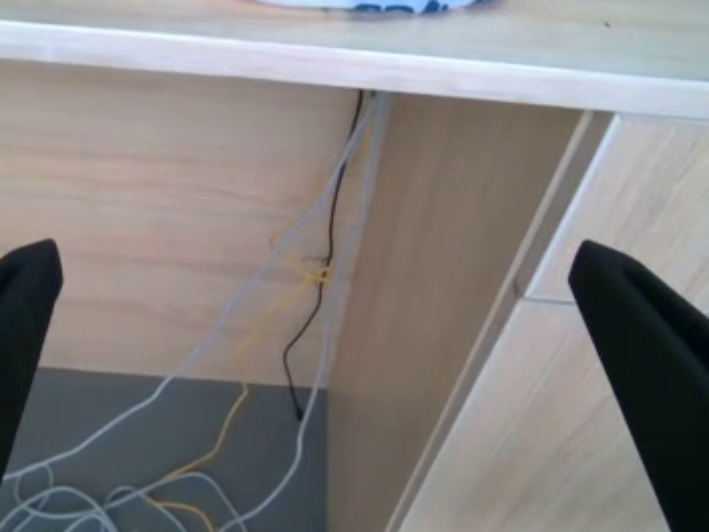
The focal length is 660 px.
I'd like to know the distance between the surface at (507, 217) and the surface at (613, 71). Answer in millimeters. 133 millimeters
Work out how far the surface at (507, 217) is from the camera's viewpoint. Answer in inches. 17.0 inches
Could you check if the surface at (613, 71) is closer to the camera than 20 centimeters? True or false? False
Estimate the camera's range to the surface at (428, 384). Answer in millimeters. 572 millimeters
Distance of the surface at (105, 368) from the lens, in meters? 1.206 meters
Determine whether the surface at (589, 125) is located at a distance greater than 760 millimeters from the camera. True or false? False
